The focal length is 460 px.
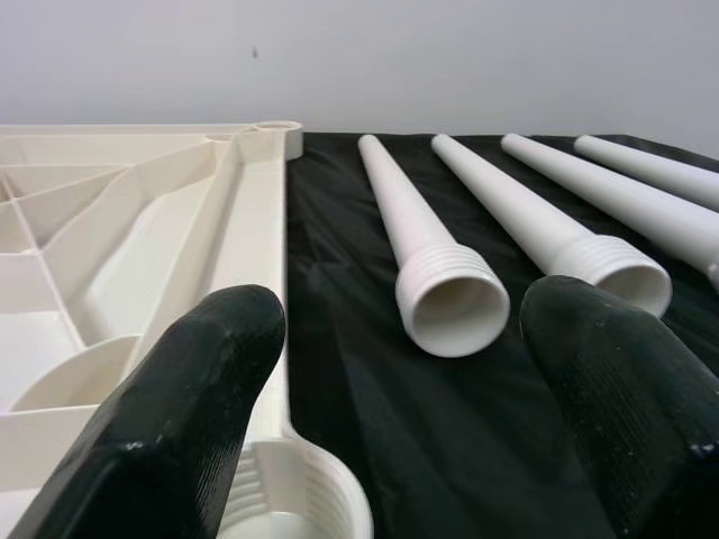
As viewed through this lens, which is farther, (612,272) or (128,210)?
(128,210)

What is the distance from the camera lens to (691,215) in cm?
29.5

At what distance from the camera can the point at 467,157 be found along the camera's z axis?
1.476 feet

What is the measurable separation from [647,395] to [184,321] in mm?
70

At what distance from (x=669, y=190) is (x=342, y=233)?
1.067 feet

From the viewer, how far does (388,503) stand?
0.142 metres

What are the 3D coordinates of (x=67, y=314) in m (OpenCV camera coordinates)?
(-0.140, 0.022, 0.212)

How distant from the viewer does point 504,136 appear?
0.574 meters

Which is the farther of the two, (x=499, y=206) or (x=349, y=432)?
(x=499, y=206)

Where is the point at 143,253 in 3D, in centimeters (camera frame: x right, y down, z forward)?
(-14.5, -1.0, 29.4)

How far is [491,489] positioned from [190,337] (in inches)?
4.73

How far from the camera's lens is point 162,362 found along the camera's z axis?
0.064 metres

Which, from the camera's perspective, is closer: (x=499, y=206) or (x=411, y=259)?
(x=411, y=259)

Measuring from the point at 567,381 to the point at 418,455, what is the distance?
0.092 m

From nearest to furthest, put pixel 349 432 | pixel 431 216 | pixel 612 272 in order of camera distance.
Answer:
pixel 349 432 < pixel 612 272 < pixel 431 216

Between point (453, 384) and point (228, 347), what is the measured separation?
0.443 feet

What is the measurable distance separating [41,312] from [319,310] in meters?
0.141

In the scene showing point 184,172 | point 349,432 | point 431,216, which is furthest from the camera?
point 184,172

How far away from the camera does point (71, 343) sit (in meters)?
0.200

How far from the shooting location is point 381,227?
338 mm

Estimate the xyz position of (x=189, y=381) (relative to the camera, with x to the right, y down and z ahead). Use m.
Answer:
(-0.024, 0.015, 0.061)

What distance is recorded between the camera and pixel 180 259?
0.246m

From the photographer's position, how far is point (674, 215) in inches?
11.93
